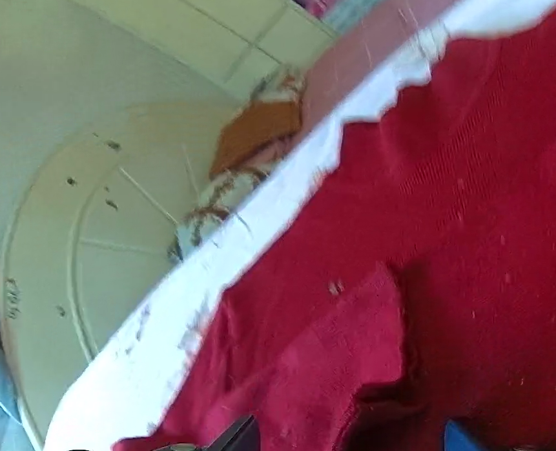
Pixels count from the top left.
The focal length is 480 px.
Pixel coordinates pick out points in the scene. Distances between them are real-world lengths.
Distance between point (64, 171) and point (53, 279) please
Roughly 1.4 feet.
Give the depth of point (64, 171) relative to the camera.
Roughly 4.9 feet.
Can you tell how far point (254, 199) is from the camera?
Roughly 1.5 feet.
